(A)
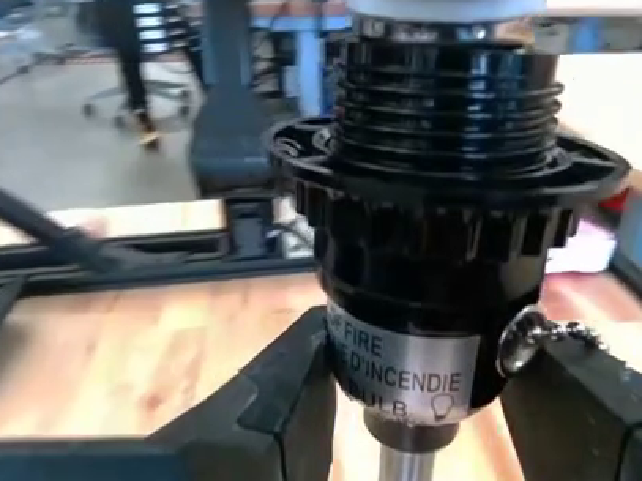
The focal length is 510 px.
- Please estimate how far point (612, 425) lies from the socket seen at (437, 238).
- 3.1 cm
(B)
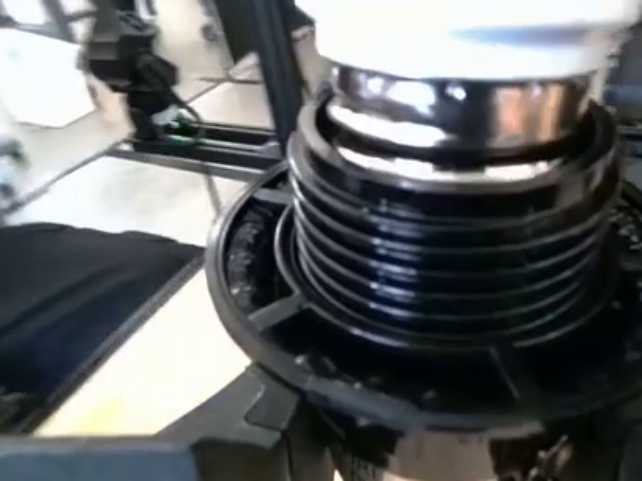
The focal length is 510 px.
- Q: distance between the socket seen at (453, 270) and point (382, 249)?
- 0.9 cm
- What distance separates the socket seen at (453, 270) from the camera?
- 5.9 cm
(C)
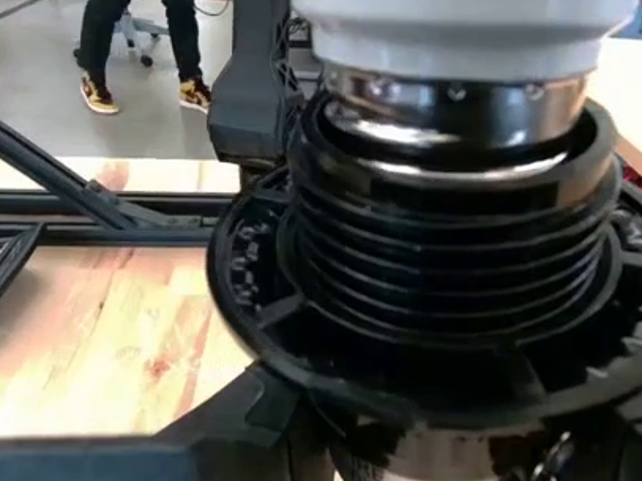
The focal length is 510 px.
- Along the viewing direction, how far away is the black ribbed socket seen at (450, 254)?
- 5.9 cm
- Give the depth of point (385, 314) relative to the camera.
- 6.5 cm
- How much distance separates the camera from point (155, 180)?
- 59.8 cm
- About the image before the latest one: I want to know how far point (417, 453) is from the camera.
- 6.7 cm
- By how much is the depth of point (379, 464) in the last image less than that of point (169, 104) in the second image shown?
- 58.6 cm
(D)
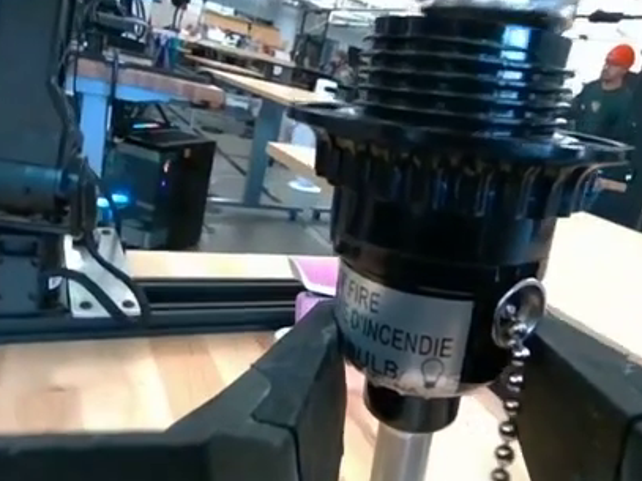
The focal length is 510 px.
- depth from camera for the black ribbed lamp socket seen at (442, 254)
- 7.8 cm
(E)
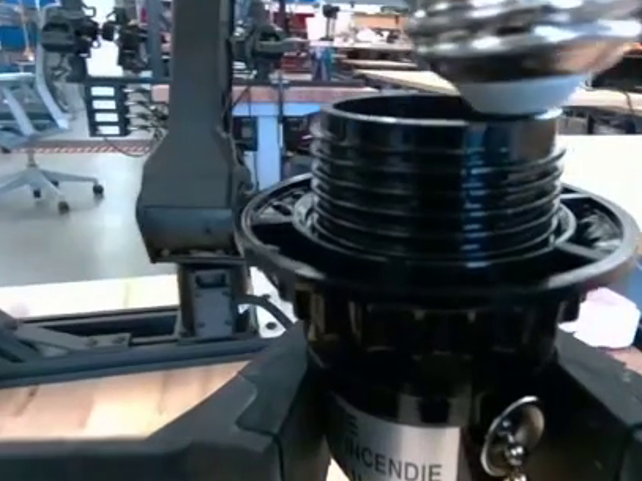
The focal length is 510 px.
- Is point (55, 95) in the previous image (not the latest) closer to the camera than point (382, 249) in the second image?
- no
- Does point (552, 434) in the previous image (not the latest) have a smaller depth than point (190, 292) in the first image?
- yes
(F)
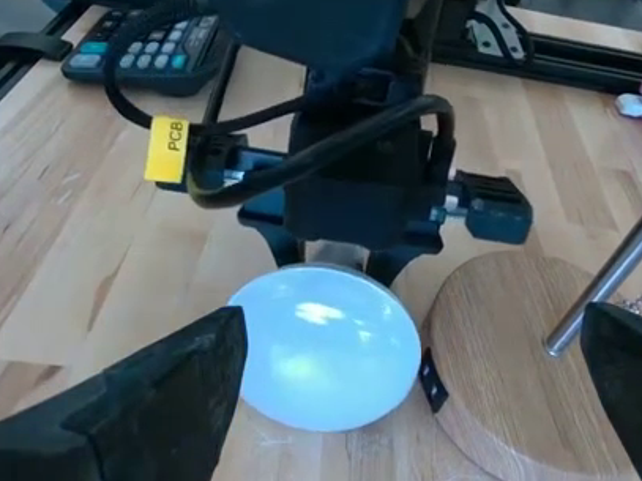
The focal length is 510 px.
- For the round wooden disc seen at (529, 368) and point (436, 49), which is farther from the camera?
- point (436, 49)
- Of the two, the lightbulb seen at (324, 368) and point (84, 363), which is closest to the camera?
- the lightbulb seen at (324, 368)
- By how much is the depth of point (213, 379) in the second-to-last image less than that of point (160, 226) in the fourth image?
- 169.4 cm
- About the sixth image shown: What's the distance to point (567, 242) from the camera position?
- 35.3 cm
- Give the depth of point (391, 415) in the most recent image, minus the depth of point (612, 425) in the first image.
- 19.6 cm
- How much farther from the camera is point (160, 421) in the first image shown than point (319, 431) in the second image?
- 28.9 cm
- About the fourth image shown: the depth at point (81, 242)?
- 40.5 cm
